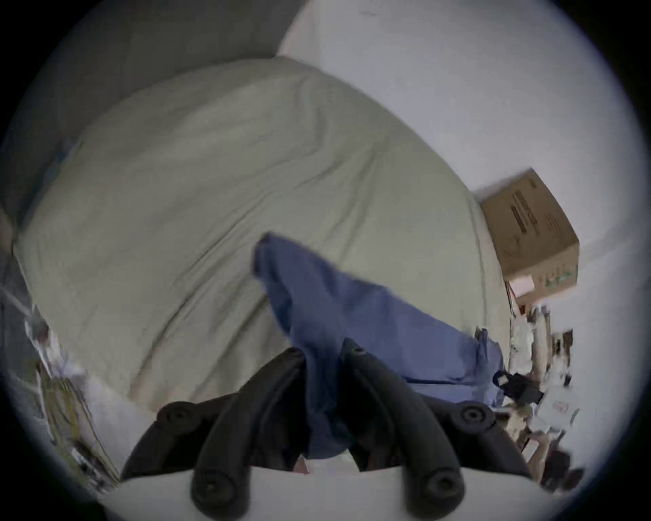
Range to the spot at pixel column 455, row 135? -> approx. 729 millimetres
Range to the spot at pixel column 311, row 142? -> approx. 299 millimetres
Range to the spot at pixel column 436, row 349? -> approx. 250 millimetres
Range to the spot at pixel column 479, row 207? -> approx. 933 millimetres
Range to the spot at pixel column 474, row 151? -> approx. 750 millimetres
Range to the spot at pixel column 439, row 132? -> approx. 750 millimetres
